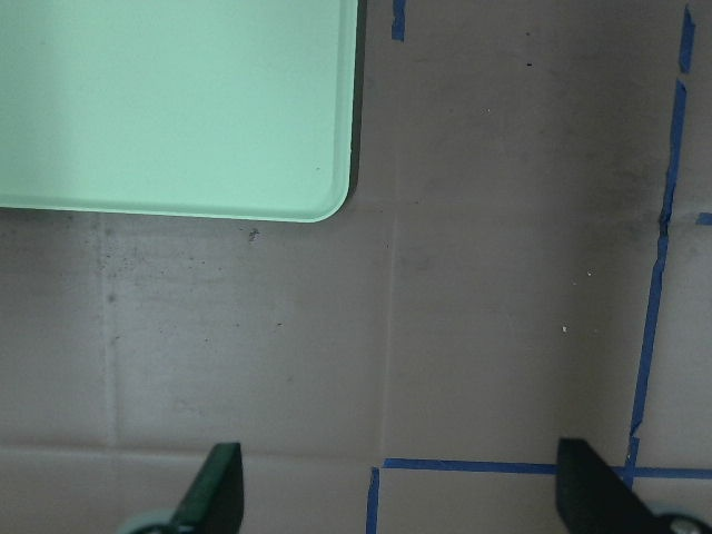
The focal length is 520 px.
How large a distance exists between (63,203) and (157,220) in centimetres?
7.9

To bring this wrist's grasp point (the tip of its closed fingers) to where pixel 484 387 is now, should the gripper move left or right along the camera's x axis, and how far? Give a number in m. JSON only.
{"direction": "right", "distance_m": 0.102}

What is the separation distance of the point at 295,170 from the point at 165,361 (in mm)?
204

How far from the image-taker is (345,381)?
0.46 m

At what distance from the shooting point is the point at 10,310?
0.45 metres

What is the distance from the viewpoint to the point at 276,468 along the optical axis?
18.77 inches

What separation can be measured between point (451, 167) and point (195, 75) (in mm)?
220

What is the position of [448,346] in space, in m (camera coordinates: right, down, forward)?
(0.081, 0.069, 0.457)

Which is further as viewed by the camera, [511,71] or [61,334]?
[61,334]

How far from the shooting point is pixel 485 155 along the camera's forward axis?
0.43 m

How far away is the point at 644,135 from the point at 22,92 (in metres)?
0.51

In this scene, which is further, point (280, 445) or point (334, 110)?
point (280, 445)

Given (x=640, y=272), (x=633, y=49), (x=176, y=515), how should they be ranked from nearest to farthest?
(x=176, y=515) < (x=633, y=49) < (x=640, y=272)

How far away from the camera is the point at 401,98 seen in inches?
16.51

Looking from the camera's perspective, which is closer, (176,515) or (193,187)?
(176,515)

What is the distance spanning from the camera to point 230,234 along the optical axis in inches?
17.25

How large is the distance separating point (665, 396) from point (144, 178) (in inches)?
19.53

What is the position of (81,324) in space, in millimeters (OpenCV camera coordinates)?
(-241, 49, 451)

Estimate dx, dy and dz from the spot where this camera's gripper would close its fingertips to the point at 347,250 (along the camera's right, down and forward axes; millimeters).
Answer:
(-21, -73, 281)

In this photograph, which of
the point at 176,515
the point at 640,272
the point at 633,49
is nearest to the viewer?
the point at 176,515

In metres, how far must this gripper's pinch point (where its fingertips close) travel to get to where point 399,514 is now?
0.37

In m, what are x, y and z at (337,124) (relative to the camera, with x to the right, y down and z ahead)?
(-0.016, -0.118, 0.421)

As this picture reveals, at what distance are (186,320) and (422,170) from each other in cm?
24.1

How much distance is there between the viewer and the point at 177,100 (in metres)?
0.42

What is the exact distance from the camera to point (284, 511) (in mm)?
485

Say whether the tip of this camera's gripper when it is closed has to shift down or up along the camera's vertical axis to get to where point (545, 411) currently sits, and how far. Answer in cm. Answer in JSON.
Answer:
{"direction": "down", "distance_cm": 7.1}

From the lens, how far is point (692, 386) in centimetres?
46.5
